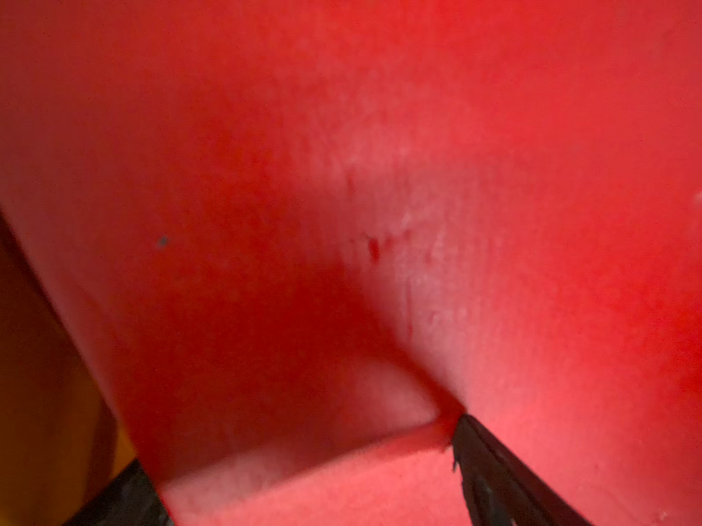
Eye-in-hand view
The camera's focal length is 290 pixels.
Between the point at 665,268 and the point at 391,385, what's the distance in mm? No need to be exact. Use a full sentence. The distance separating the point at 665,268 and the point at 391,385 is roughly 83 millimeters.
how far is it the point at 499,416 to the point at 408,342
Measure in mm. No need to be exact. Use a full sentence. The distance of the point at 499,416 from the point at 408,342 is about 45 millimeters.
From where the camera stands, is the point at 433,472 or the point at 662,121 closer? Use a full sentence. Out of the point at 433,472 and the point at 662,121, closest to the camera is the point at 662,121.
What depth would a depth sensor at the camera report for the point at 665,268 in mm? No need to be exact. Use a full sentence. The estimated depth of the point at 665,268 from the camera is 91 millimeters.
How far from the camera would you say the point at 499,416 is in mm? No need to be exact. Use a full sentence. The estimated depth of the point at 499,416 from the camera is 98 millimeters.
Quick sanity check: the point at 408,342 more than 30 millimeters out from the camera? yep
